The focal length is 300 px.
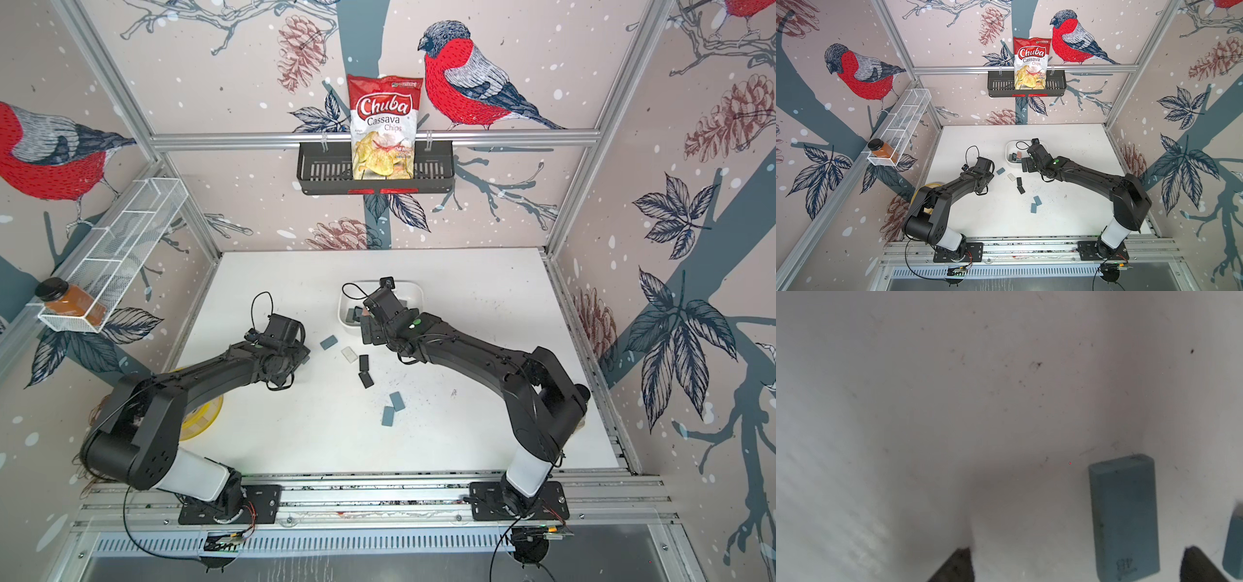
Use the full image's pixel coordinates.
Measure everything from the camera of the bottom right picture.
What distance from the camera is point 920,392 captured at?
100mm

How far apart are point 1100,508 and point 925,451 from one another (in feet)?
0.208

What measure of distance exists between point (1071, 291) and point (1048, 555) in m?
0.093

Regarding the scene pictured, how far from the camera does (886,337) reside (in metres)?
0.096

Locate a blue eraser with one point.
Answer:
[1124, 518]

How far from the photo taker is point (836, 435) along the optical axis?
0.329 feet

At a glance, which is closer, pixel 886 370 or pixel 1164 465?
pixel 886 370

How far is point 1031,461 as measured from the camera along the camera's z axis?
11.0 cm

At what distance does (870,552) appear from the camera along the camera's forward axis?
0.359 feet

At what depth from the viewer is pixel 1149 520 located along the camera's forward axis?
112 millimetres

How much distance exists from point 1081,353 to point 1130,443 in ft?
0.131

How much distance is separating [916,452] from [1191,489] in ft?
0.369

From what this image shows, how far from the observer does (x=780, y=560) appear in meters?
0.105

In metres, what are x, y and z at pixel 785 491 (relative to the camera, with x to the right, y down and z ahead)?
(-0.061, 0.013, 0.101)

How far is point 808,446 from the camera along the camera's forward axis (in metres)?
0.100

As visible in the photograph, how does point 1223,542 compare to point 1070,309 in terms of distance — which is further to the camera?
point 1223,542

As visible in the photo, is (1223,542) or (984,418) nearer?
(984,418)

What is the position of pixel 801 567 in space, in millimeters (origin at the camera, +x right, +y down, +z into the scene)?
(-58, 34, 107)
